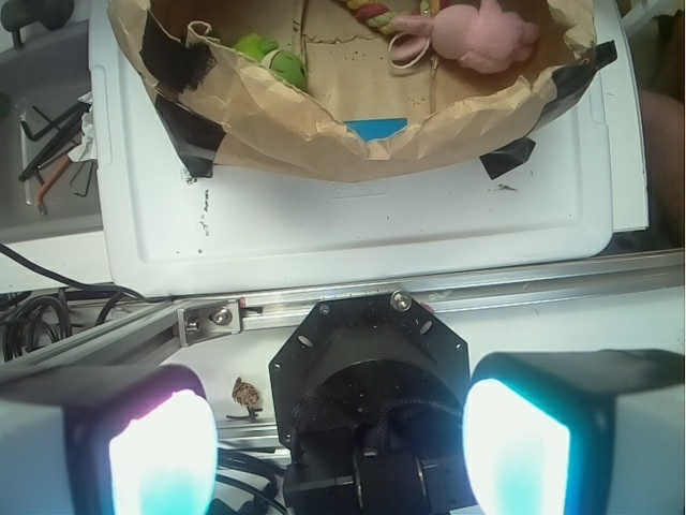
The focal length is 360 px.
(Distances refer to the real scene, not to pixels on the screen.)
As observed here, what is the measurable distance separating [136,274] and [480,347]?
29.8 centimetres

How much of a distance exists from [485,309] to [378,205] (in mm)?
126

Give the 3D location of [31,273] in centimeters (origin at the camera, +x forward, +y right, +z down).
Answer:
(31.3, -27.6, 1.0)

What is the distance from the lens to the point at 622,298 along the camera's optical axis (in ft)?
0.974

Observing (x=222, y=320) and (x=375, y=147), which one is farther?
(x=222, y=320)

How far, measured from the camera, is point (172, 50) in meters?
0.150

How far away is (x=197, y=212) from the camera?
0.952 feet

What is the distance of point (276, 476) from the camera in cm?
31.8

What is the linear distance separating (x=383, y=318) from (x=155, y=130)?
24.1 cm

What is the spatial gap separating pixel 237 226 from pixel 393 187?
131 mm

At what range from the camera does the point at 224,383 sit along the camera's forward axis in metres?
0.321

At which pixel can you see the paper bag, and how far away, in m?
(322,135), 0.153 m

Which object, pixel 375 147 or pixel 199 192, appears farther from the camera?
pixel 199 192

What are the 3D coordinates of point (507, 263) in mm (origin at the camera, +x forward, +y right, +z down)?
(286, 149, 1)

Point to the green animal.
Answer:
[270,57]

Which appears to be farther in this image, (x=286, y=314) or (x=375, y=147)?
(x=286, y=314)

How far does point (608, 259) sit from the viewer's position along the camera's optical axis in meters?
0.284

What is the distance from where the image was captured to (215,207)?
0.290m

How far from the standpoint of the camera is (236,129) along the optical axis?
0.581 ft
